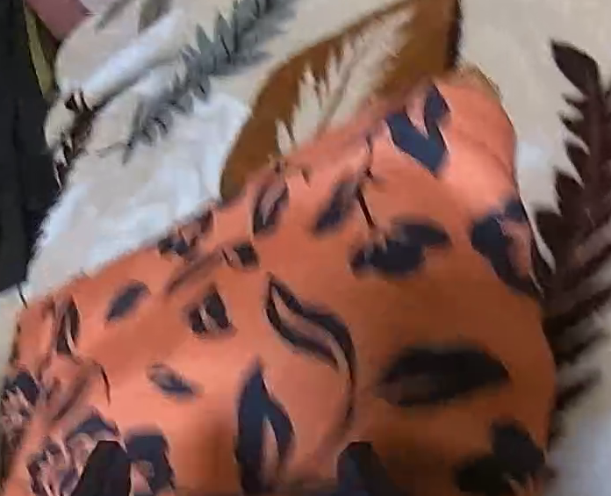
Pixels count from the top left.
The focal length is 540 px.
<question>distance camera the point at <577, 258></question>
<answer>17.0 cm</answer>
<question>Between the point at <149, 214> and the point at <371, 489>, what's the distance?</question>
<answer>26.3 cm</answer>
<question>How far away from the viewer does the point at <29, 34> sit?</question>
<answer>47.0 cm</answer>
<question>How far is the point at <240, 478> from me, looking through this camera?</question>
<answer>14.6 cm</answer>
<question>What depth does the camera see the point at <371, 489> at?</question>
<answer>9.3 cm</answer>
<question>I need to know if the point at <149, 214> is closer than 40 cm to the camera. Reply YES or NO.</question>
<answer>YES</answer>
